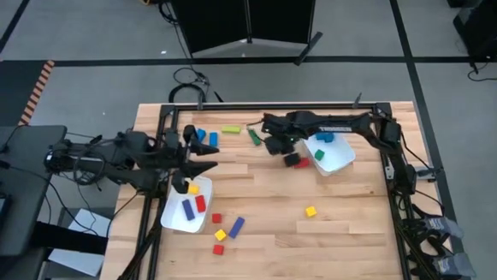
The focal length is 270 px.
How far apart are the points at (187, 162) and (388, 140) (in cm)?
52.1
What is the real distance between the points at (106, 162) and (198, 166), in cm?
23.7
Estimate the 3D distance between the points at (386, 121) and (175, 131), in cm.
56.1
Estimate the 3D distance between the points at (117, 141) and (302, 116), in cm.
48.9
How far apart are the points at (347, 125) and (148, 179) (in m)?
0.661
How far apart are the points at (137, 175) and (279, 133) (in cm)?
48.9
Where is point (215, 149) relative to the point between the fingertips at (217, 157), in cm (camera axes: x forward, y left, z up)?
0.9, 0.9, 2.0
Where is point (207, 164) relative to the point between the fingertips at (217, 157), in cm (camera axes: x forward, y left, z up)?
-2.5, 2.1, -1.8
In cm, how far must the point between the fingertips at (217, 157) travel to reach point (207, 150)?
3.9
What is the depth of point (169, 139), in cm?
64.5
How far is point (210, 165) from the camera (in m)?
0.688
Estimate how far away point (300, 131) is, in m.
0.799
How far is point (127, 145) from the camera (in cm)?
61.8
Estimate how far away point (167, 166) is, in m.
0.693
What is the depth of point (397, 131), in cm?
73.7
